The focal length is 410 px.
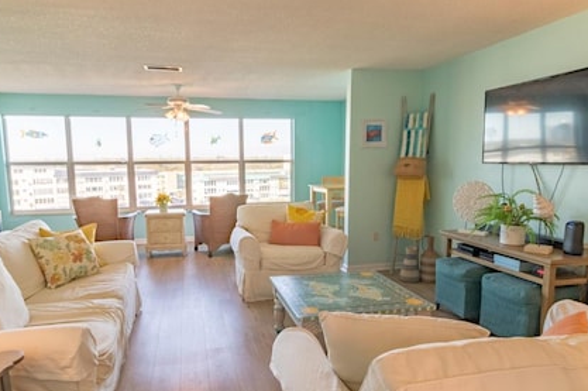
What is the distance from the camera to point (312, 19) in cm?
293

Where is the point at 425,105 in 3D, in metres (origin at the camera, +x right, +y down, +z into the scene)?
(1.49, -1.01, 4.91)

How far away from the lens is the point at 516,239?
10.3ft

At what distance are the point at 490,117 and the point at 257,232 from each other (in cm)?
248

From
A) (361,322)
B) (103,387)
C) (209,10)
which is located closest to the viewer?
(361,322)

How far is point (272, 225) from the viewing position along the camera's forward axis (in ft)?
14.5

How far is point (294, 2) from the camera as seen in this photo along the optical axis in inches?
103

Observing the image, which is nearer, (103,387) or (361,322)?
(361,322)

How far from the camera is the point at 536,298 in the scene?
2.82 meters

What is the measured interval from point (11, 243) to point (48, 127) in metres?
4.14

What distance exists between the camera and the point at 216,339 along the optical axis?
302cm

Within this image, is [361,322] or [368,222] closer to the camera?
[361,322]

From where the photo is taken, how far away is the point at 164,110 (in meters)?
6.40

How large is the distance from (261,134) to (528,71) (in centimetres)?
426

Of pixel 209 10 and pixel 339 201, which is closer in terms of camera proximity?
pixel 209 10

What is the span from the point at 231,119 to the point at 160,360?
479 centimetres

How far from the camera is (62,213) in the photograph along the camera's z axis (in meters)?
6.17

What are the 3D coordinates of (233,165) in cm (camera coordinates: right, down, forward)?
(-103, -48, 696)

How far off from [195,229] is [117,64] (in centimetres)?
262

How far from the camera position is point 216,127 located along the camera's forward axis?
6797 mm

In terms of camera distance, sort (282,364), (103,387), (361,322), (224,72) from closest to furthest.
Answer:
(361,322) < (282,364) < (103,387) < (224,72)

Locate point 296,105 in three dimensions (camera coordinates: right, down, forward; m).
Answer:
(0.03, -1.48, 7.05)

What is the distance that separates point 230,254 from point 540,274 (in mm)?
3880
